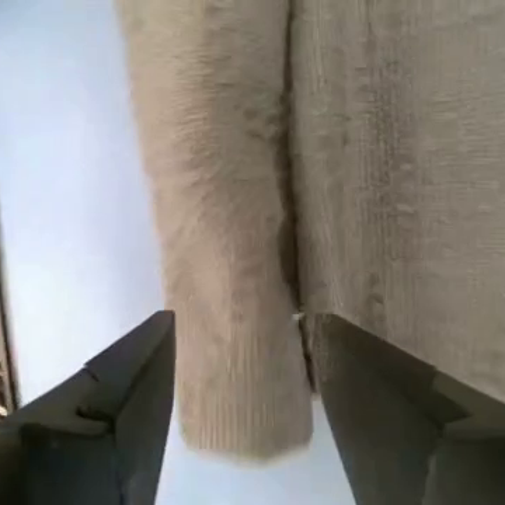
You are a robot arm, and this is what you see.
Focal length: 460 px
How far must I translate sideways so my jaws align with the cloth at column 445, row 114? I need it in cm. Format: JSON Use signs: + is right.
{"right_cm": 6.0}
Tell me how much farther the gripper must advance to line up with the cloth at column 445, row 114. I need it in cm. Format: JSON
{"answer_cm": 4.0}
